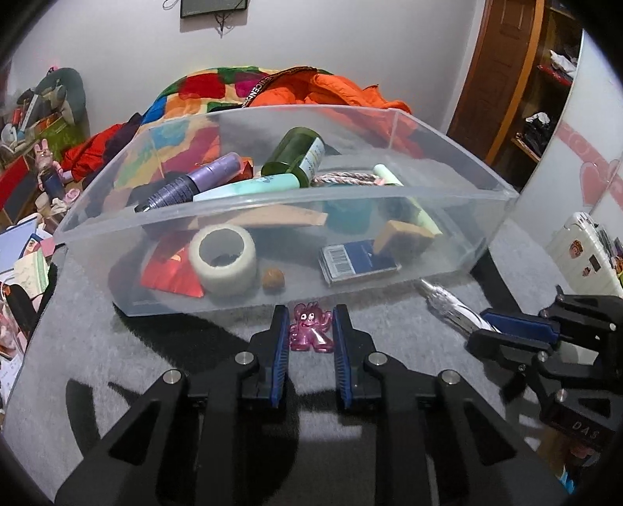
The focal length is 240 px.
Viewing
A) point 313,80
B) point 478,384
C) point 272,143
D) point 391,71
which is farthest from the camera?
point 391,71

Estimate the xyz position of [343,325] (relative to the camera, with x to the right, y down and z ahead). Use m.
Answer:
(0.014, 0.031, 0.101)

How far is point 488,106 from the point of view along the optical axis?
1.363m

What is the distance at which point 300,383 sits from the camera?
104mm

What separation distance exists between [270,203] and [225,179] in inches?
4.13

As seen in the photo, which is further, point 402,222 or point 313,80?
point 313,80

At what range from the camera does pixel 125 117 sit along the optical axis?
3.585ft

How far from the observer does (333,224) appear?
96 millimetres

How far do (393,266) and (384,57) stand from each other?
1.994m

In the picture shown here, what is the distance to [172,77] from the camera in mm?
1055

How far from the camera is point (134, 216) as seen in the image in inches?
2.86

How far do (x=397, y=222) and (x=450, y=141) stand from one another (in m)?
0.118

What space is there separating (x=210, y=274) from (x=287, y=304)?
0.049 m

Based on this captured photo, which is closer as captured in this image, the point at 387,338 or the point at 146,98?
the point at 387,338

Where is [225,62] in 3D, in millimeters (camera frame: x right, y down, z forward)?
(-553, -1229, 1119)

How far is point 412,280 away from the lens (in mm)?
153

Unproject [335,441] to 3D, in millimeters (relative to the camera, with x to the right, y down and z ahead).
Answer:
(11, 85, 84)

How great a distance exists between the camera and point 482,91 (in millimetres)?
1351

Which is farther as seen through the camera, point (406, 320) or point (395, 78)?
point (395, 78)

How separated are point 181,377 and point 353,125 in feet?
0.793

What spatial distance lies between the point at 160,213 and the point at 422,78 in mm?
2318

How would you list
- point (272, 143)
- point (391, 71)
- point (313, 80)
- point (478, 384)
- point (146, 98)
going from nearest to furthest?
point (478, 384) < point (272, 143) < point (313, 80) < point (146, 98) < point (391, 71)

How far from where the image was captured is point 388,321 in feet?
0.430
